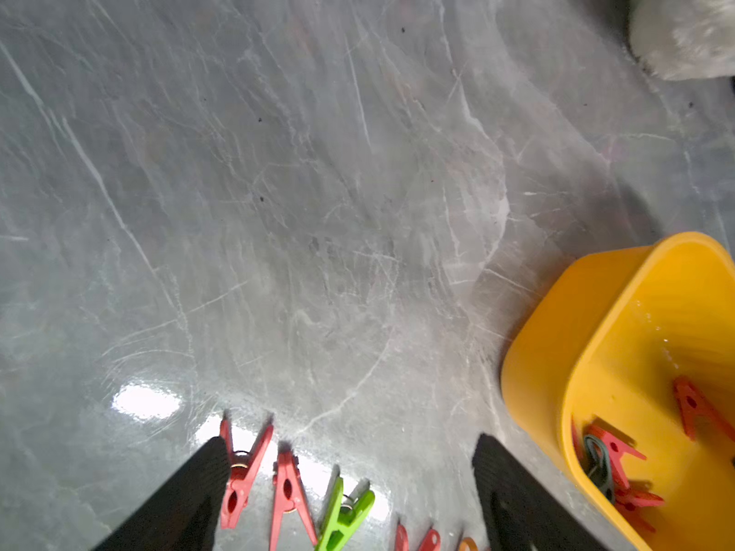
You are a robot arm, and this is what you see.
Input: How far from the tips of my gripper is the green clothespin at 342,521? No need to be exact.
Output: Something like 14 centimeters.
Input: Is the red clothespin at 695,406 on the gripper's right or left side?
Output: For the red clothespin at 695,406, it's right.
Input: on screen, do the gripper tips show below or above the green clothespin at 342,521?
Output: In the image, the gripper tips are above the green clothespin at 342,521.
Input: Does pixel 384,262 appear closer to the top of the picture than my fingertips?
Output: Yes.
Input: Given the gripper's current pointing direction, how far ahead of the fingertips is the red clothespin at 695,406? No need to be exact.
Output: Looks like 13 centimeters.
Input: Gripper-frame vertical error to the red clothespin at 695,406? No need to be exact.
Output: Move the gripper 13 centimeters down.
